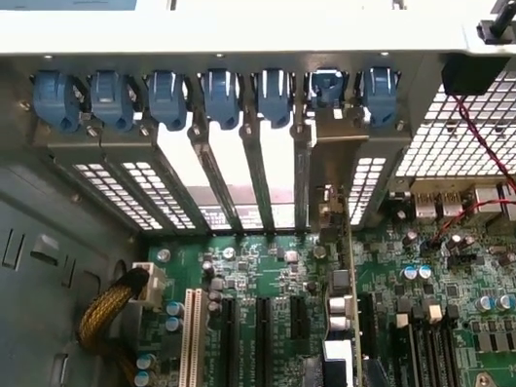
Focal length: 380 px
direction to move the green motherboard at <512, 349> to reach the blue latch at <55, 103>, left or right: left
In terms of distance from the viewer, the blue latch is, compared with the green motherboard at <512, 349>, closer.
For the green motherboard at <512, 349> versus the blue latch in the camera frame, the vertical direction is down.
